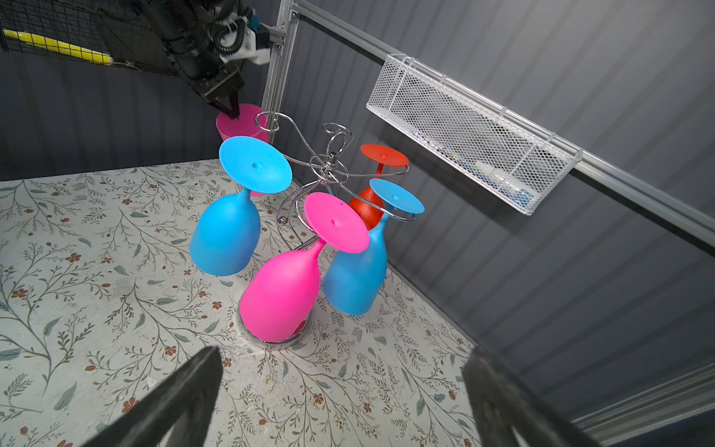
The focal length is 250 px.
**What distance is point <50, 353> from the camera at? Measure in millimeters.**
343 mm

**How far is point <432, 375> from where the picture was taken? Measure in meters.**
0.539 m

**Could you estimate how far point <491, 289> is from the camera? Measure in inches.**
24.8 in

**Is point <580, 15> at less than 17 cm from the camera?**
No

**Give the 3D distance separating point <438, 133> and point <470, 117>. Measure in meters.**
0.061 m

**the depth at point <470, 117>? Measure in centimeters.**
47.8 cm

